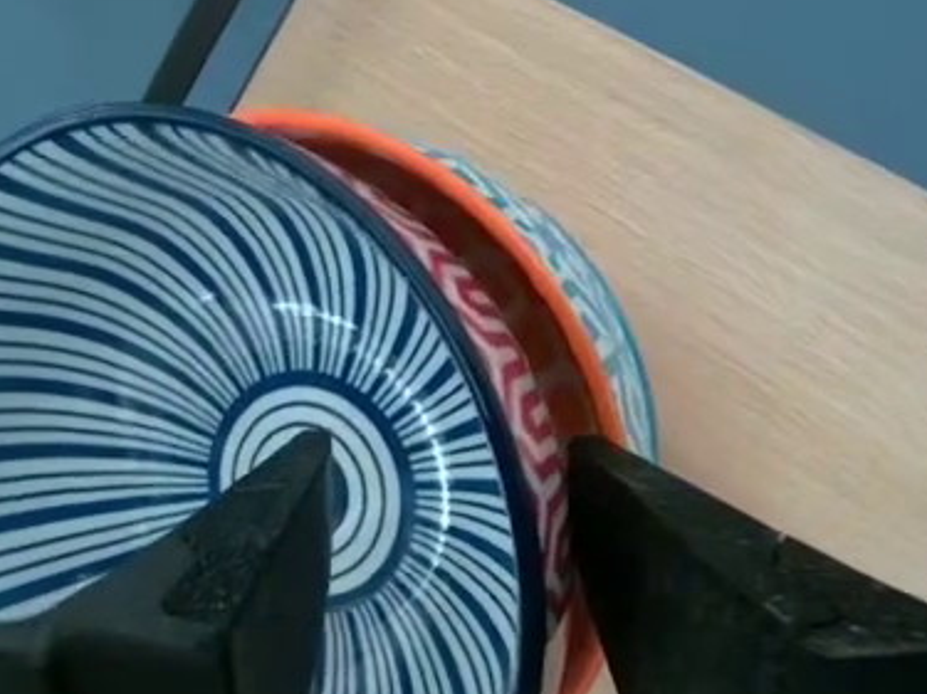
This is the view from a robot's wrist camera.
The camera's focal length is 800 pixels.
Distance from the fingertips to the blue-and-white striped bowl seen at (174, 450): 53 millimeters.
